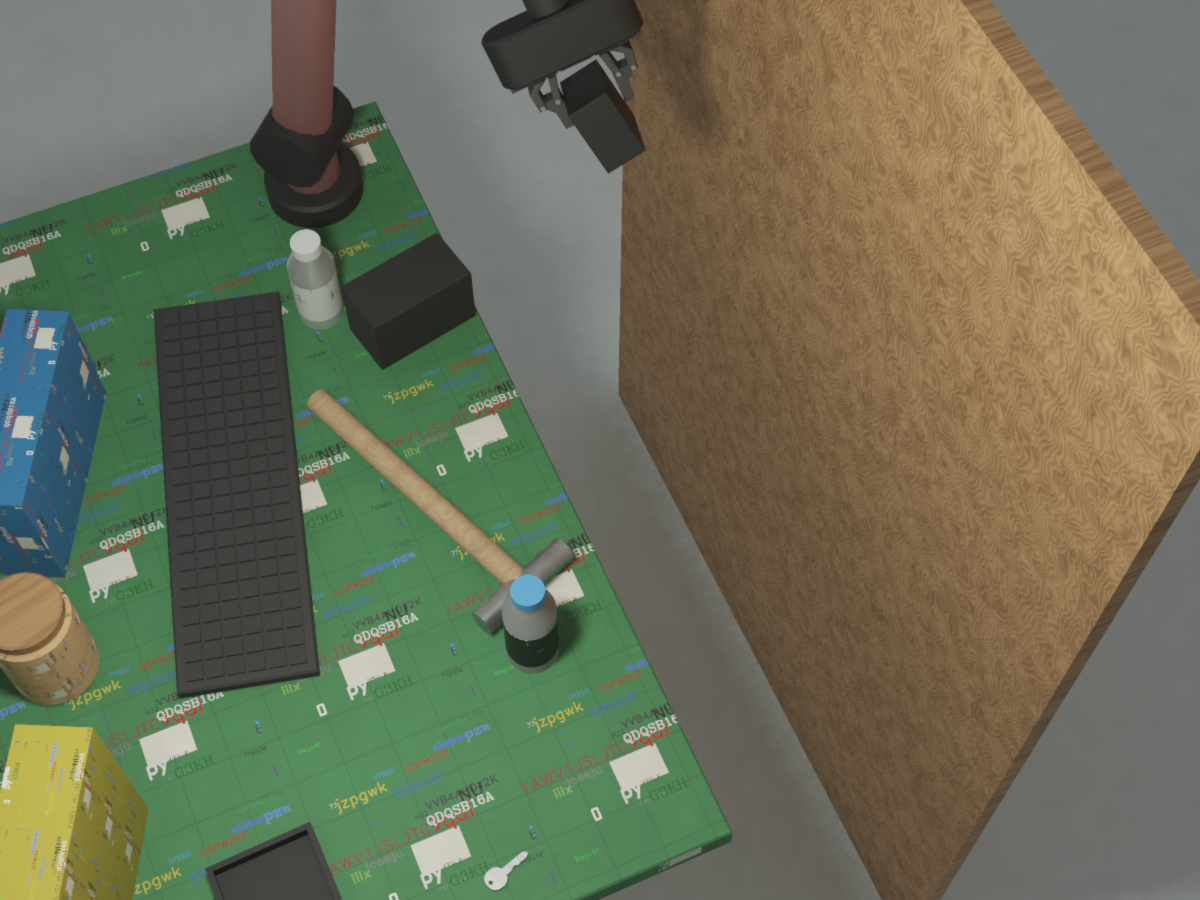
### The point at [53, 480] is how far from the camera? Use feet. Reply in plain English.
The depth of the point at [53, 480] is 5.3 feet.

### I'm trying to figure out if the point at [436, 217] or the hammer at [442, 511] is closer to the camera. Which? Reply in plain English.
Depth-wise, of the point at [436, 217] and the hammer at [442, 511], the nearer is the hammer at [442, 511].

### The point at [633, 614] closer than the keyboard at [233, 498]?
No.

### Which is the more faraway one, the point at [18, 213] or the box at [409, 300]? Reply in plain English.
Of the point at [18, 213] and the box at [409, 300], the one with the larger depth is the point at [18, 213].

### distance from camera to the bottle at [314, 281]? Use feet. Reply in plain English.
Looking through the camera, the bottle at [314, 281] is about 5.7 feet away.

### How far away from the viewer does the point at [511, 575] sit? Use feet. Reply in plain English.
The point at [511, 575] is at a depth of 5.4 feet.

